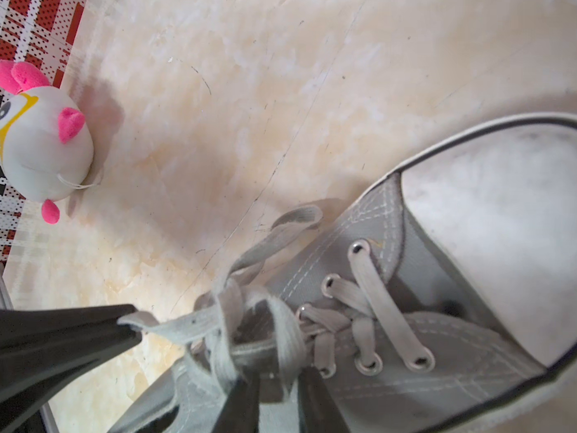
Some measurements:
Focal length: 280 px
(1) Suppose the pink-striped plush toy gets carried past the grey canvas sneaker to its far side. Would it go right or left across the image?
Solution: right
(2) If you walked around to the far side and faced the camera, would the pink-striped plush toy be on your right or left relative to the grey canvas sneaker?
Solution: right
